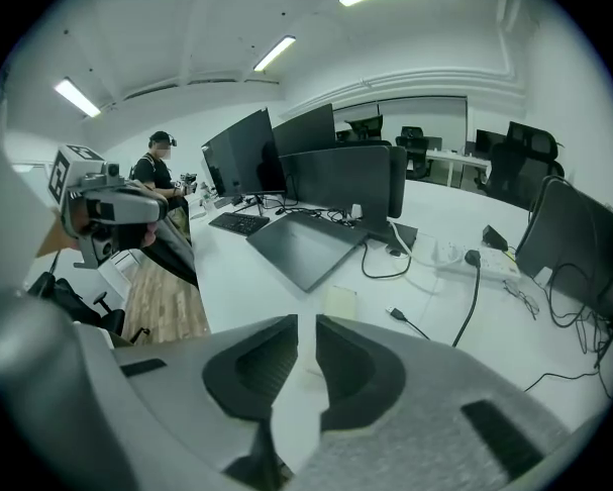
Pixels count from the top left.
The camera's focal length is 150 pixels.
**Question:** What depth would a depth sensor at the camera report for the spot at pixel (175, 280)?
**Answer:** 5.7 feet

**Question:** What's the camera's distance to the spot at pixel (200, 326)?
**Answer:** 3.8 feet

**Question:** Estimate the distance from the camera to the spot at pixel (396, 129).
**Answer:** 8.0 feet

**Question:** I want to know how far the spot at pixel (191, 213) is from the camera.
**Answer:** 4.2 feet

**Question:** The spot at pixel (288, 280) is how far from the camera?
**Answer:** 1.3 feet

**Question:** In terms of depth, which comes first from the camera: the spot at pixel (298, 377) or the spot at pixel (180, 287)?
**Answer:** the spot at pixel (298, 377)

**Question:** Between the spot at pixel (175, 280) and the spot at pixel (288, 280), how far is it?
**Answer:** 7.5 feet

